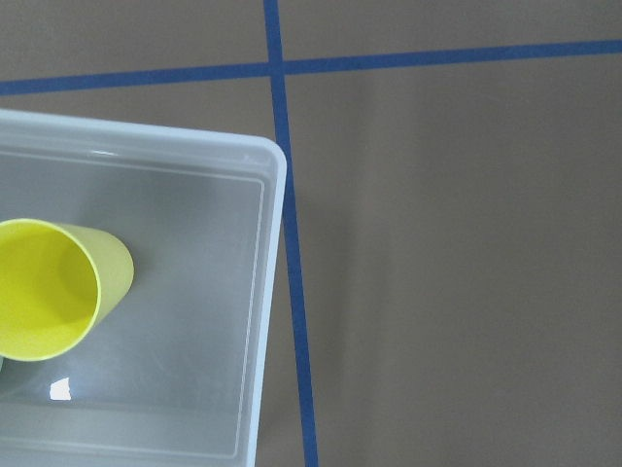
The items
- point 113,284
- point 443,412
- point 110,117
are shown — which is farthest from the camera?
point 443,412

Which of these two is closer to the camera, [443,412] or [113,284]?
[113,284]

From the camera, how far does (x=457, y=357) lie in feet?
1.10

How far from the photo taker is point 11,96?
312mm

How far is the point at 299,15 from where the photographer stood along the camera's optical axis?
316 mm

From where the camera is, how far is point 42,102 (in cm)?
31.3

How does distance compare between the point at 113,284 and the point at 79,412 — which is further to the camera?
the point at 79,412

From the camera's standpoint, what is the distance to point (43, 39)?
0.31m

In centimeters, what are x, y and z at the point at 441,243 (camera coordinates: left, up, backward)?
(-9.5, -0.5, -32.9)

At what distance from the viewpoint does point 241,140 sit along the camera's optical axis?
0.720 feet

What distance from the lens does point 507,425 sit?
1.112 feet

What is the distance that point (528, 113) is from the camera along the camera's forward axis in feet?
1.07

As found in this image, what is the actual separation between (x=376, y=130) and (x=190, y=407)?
0.24 meters

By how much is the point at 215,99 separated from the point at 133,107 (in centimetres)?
5.7

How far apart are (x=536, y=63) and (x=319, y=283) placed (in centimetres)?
22.3

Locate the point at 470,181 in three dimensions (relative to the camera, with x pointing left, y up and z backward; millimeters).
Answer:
(-115, 40, -327)

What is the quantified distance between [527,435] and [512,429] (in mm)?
13

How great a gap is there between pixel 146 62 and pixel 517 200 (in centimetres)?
28.2

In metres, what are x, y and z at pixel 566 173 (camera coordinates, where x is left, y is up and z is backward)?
(-0.186, 0.046, -0.330)

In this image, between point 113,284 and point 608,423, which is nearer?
point 113,284

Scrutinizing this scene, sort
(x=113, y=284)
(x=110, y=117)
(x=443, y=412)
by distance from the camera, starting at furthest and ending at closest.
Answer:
(x=443, y=412), (x=110, y=117), (x=113, y=284)

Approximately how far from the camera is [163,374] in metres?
0.33

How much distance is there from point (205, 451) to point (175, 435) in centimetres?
2.5
